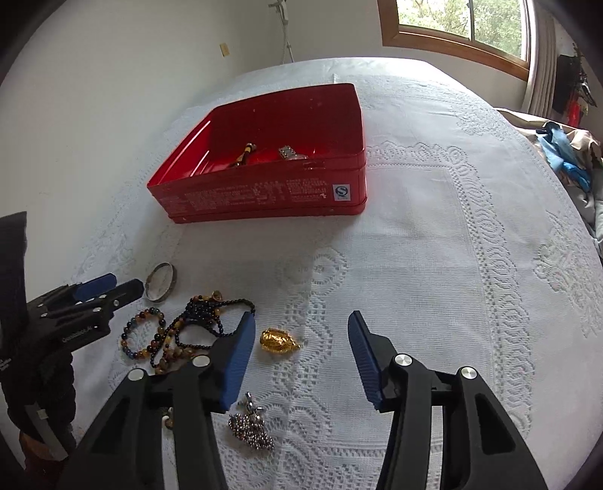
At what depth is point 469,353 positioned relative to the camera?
12.6cm

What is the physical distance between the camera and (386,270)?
0.179m

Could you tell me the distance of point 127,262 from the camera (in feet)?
0.854

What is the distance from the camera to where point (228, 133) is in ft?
1.175

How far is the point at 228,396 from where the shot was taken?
67 millimetres

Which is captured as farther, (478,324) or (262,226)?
(262,226)

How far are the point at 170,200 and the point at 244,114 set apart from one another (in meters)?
0.216

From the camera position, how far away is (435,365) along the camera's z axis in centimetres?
13.0

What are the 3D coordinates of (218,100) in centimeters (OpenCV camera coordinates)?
(-27.5, -52.5, 60.9)

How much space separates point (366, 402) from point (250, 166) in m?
0.204

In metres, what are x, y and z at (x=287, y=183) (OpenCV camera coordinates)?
(-0.011, -0.065, 0.197)

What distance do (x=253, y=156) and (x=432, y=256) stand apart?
27.7 cm

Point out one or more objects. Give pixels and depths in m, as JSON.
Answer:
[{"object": "gold filigree charm", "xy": [279, 340], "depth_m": 0.163}]

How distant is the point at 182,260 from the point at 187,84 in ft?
3.046

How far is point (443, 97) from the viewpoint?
1.200 ft

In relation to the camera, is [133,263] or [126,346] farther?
[133,263]

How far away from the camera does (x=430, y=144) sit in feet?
0.855

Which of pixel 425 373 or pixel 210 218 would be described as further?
pixel 210 218
